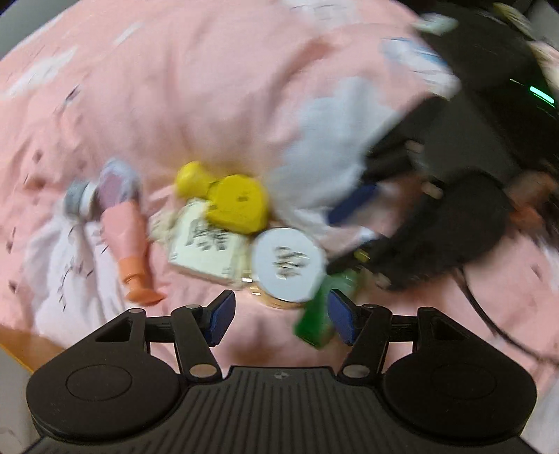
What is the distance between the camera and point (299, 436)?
0.037 meters

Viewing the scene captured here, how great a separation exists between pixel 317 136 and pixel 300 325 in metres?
0.154

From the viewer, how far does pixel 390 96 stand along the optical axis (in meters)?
0.188

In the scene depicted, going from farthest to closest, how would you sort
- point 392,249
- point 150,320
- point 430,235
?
1. point 392,249
2. point 430,235
3. point 150,320

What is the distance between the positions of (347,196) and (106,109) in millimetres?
259

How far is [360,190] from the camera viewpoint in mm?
198

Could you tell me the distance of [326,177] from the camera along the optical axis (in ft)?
0.688

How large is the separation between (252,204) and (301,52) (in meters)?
0.151

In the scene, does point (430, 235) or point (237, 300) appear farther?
point (237, 300)

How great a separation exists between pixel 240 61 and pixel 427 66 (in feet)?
0.593

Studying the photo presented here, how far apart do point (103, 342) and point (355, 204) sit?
193 mm

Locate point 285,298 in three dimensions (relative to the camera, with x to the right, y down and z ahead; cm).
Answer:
(0.5, 5.4, 21.2)

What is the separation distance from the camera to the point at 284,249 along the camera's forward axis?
0.766ft

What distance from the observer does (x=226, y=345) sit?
211mm

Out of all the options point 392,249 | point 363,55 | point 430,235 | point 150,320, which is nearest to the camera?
point 150,320

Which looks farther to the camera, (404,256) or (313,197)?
(313,197)

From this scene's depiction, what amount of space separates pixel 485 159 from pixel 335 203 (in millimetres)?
139

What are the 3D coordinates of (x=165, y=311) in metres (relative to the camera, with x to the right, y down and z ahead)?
(-0.104, 0.071, 0.214)

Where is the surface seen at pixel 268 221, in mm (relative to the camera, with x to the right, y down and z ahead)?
(-10, -12, 246)

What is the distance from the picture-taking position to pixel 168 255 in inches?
8.77

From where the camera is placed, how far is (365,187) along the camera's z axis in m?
0.194

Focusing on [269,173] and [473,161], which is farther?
[269,173]

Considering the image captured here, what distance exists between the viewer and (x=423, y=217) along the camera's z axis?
124mm
